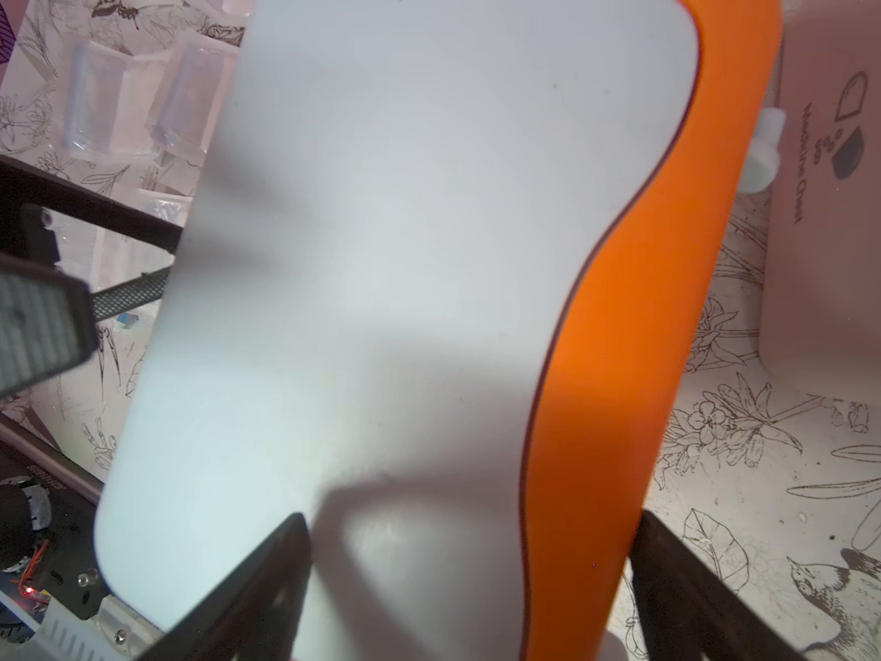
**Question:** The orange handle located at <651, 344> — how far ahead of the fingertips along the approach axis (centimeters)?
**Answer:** 0.7 cm.

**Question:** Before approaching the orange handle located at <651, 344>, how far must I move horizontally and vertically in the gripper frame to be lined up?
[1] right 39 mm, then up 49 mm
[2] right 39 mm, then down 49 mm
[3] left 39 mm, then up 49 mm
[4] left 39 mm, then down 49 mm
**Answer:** 1

